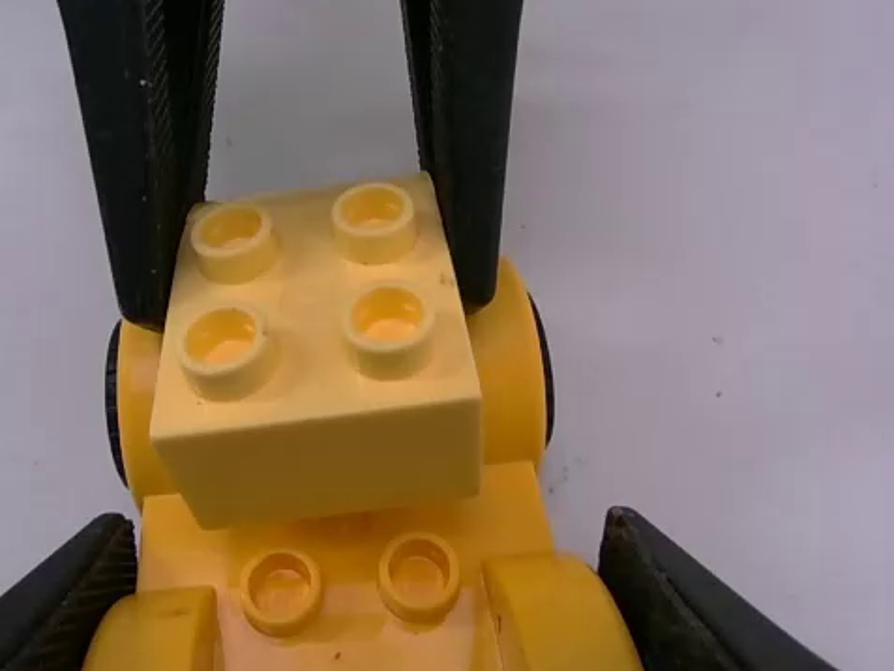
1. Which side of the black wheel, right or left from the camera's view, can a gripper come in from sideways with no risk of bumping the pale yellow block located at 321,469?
right
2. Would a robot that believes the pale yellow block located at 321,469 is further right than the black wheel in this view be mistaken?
yes
